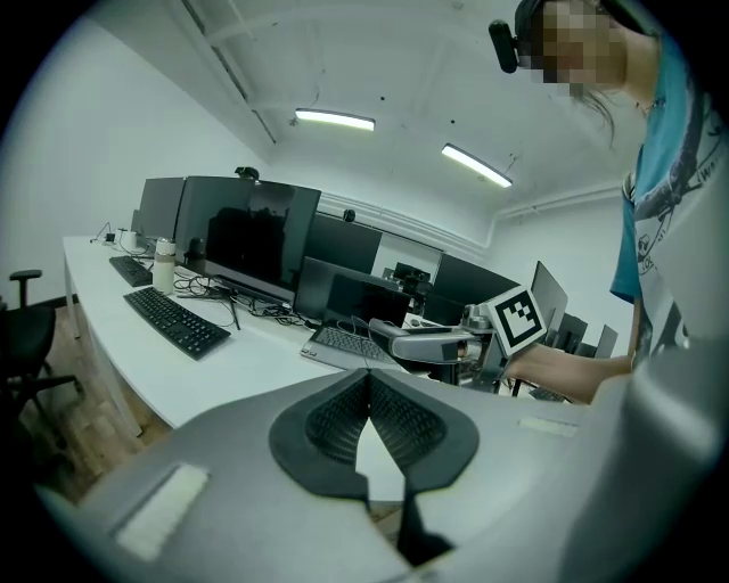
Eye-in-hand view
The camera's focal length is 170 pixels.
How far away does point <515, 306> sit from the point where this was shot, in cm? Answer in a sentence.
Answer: Measured from the camera, point <515, 306> is 15.8 cm away.
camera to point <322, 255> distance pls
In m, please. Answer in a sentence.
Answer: Point <322, 255> has a depth from the camera of 0.824 m.
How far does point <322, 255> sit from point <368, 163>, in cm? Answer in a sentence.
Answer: As the crow flies, point <368, 163> to point <322, 255> is 296.3 cm.
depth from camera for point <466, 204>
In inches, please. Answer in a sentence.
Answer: The estimated depth of point <466, 204> from the camera is 112.9 in.
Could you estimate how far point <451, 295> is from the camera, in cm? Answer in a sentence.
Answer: Point <451, 295> is at a depth of 84.9 cm.
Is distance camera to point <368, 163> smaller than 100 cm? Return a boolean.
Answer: False
